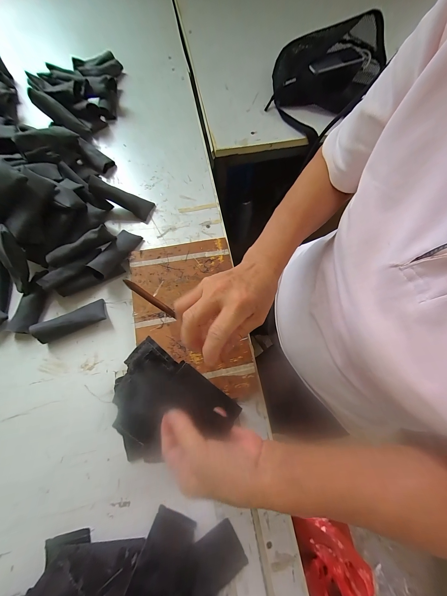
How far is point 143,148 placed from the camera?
0.461 m

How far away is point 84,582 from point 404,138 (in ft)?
1.879

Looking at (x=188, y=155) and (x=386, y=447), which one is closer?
(x=386, y=447)

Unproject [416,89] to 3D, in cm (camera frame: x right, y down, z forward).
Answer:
(14.2, -15.3, 15.7)

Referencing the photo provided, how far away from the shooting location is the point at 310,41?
0.486 meters

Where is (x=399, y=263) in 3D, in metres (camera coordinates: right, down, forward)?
(0.147, -0.029, 0.179)

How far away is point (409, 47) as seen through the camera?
6.70 inches

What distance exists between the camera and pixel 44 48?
0.627 meters

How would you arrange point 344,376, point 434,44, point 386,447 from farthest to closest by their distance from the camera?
point 344,376 → point 386,447 → point 434,44

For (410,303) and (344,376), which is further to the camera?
(344,376)

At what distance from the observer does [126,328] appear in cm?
35.8

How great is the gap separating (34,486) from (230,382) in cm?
30.6

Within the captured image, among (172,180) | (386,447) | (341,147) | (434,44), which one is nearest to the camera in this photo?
(434,44)

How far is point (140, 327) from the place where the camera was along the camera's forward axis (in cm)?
35.0

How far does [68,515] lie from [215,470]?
274mm

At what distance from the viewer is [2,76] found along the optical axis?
18.45 inches

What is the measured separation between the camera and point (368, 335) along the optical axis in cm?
21.3

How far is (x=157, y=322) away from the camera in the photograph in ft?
1.154

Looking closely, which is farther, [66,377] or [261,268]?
[66,377]

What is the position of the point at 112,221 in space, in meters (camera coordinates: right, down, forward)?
(-0.214, -0.148, 0.413)

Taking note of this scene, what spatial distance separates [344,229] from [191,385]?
0.290m

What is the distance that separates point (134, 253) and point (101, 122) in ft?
1.102

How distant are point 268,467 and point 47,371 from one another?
353 millimetres
